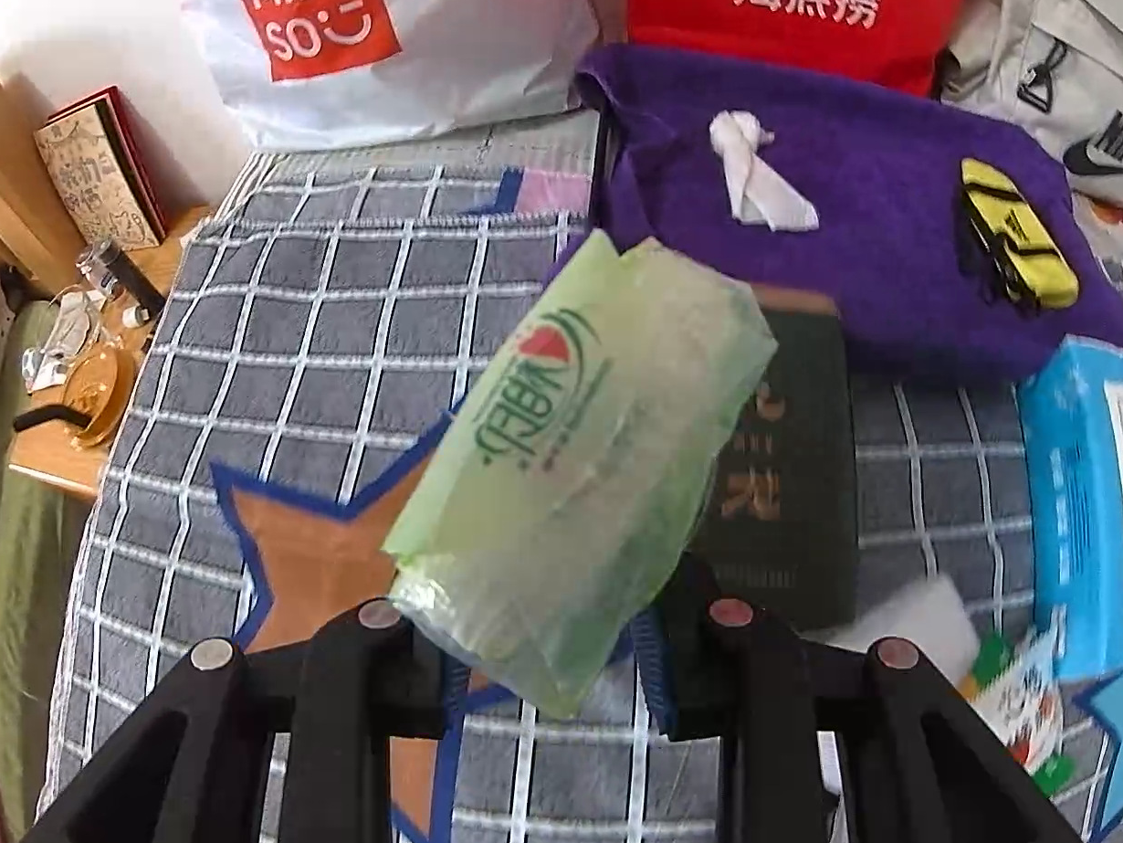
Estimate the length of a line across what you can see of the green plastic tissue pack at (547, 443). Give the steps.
Actual size ≈ 3.6 cm
Edge pixels: (466, 397), (693, 526)
Size in pixels = √((693 - 466)² + (526 - 397)²) = 261 px
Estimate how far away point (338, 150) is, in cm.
33.6
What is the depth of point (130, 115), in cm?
47.7
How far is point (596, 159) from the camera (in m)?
0.276
